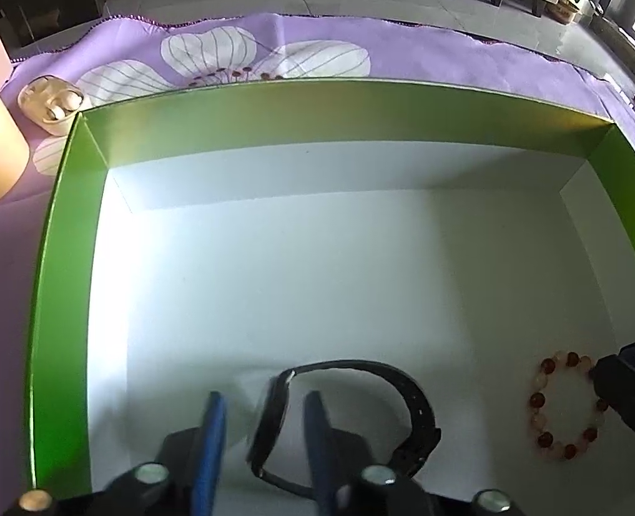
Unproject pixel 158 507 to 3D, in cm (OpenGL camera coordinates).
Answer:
(-3.1, -5.0, -6.1)

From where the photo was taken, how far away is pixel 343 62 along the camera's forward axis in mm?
264

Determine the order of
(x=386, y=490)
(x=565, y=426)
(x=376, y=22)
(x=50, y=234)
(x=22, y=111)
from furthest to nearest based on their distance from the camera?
(x=376, y=22)
(x=22, y=111)
(x=565, y=426)
(x=50, y=234)
(x=386, y=490)

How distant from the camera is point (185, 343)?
152 mm

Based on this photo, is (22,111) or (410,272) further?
(22,111)

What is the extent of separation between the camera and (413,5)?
1.295 m

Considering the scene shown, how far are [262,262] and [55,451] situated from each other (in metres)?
0.120

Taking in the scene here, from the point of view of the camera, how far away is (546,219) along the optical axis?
0.691 ft

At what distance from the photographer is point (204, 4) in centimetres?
114.1

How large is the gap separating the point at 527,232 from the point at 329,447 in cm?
18.0

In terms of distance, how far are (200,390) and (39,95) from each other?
0.235m

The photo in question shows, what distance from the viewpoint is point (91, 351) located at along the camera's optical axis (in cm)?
11.4

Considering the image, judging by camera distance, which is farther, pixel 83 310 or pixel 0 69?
pixel 0 69

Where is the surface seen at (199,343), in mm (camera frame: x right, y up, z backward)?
(-50, -36, -153)

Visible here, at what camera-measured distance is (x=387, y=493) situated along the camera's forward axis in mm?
67

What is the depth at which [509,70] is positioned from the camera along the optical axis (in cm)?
30.4

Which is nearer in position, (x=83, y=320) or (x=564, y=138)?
(x=83, y=320)

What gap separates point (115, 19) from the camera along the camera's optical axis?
0.829 feet

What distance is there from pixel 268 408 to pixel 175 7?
4.917ft

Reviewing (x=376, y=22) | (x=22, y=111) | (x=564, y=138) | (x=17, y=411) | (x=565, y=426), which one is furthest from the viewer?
(x=376, y=22)

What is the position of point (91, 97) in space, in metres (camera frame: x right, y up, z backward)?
(-0.158, 0.124, -0.228)

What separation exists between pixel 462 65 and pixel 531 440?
0.291 metres

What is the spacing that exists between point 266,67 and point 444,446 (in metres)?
0.256
